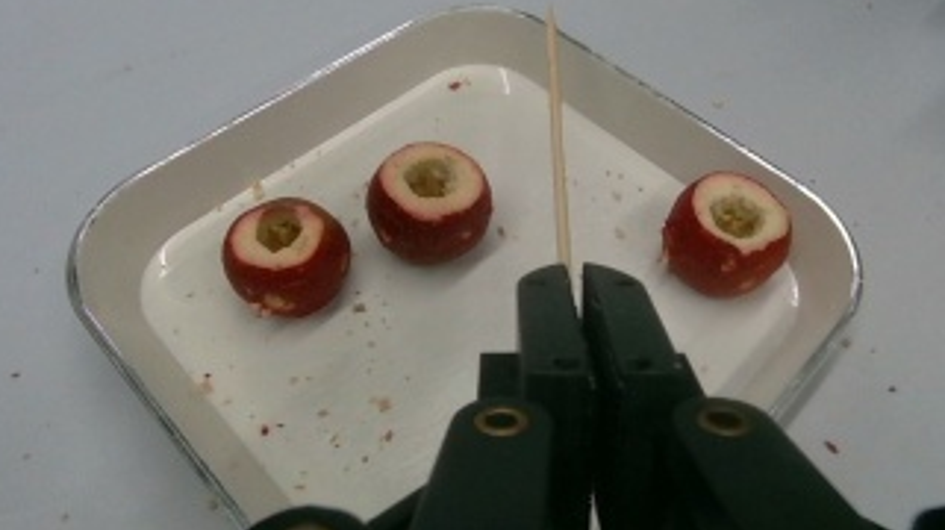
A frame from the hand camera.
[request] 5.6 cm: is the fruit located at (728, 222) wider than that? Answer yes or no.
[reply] no
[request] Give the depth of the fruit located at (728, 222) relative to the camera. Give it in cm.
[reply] 15.7
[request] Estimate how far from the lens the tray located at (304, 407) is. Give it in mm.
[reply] 146
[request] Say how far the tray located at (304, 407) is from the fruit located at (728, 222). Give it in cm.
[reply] 11.0
